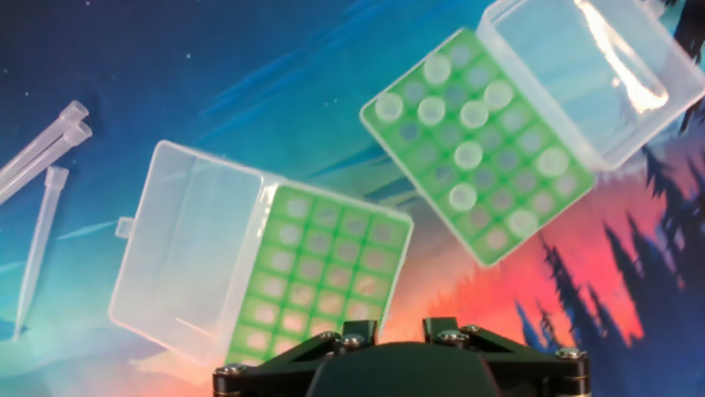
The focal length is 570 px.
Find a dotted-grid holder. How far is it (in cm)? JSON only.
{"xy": [461, 132], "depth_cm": 33.7}
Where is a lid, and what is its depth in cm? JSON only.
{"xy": [194, 233], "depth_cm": 47.6}
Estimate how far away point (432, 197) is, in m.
0.343
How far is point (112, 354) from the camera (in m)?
0.478
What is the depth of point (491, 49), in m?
0.338
